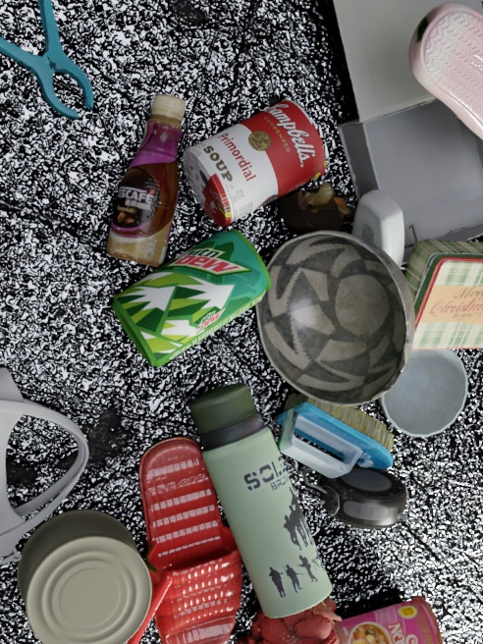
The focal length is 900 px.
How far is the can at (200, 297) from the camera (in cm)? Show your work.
Opposite edges: (128, 336), (259, 254)
Real size across the line of sight ≈ 15.4 cm
Size in pixels = sqrt((259 - 128)^2 + (336 - 254)^2) = 155 px
Distance from the camera = focal length * real size / size in pixels = 900 * 15.4 / 155 = 89.4 cm
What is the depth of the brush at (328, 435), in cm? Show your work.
Opposite edges: (277, 420), (392, 447)
Real size across the line of sight ≈ 12.7 cm
Size in pixels = sqrt((392 - 277)^2 + (447 - 420)^2) = 118 px
Distance from the camera = focal length * real size / size in pixels = 900 * 12.7 / 118 = 96.9 cm
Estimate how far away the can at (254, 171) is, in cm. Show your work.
Opposite edges: (193, 194), (319, 131)
Real size across the line of sight ≈ 14.1 cm
Size in pixels = sqrt((319 - 193)^2 + (194 - 131)^2) = 141 px
Distance from the camera = focal length * real size / size in pixels = 900 * 14.1 / 141 = 90.0 cm
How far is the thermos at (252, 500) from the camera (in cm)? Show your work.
Opposite edges: (213, 389), (302, 612)
Real size across the line of sight ≈ 24.7 cm
Size in pixels = sqrt((302 - 213)^2 + (612 - 389)^2) = 240 px
Distance from the camera = focal length * real size / size in pixels = 900 * 24.7 / 240 = 92.6 cm
